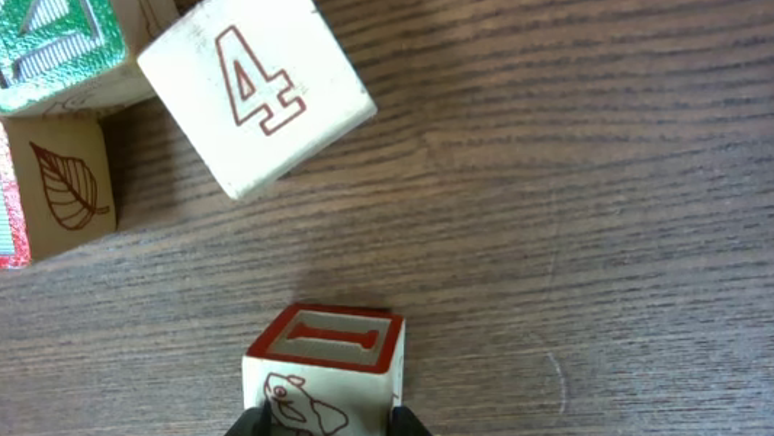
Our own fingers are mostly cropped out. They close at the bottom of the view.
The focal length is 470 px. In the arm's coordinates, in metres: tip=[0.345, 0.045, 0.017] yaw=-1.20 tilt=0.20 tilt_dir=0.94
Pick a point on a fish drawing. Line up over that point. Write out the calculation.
Fish drawing: pixel (307, 416)
Going straight down, the gripper lands at: (328, 429)
Error right in the picture ≈ -0.004 m
Error up in the picture ≈ 0.003 m
Picture right, in the arm's axes = (cos(yaw), sin(yaw)) = (cos(-1.20), sin(-1.20)) = (0.362, -0.932)
Picture up, in the arm's axes = (-sin(yaw), cos(yaw)) = (0.932, 0.362)
Move = error right · picture right + error up · picture up = -0.004 · (0.362, -0.932) + 0.003 · (0.932, 0.362) = (0.001, 0.005) m
New position = tip + move = (0.345, 0.045) + (0.001, 0.005) = (0.346, 0.050) m
Distance to move = √(0.001² + 0.005²) = 0.005 m
Lined up before moving (within 0.02 m)? 0.005 < 0.02, so yes
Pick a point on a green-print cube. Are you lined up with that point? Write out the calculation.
Green-print cube: pixel (54, 45)
Going straight down, the gripper lands at: (328, 429)
Error right in the picture ≈ -0.049 m
Error up in the picture ≈ 0.073 m
Picture right, in the arm's axes = (cos(yaw), sin(yaw)) = (cos(-1.20), sin(-1.20)) = (0.362, -0.932)
Picture up, in the arm's axes = (-sin(yaw), cos(yaw)) = (0.932, 0.362)
Move = error right · picture right + error up · picture up = -0.049 · (0.362, -0.932) + 0.073 · (0.932, 0.362) = (0.050, 0.072) m
New position = tip + move = (0.345, 0.045) + (0.050, 0.072) = (0.395, 0.117) m
Distance to move = √(0.050² + 0.072²) = 0.088 m
Lined up (within 0.02 m)? 0.088 ≥ 0.02, so no
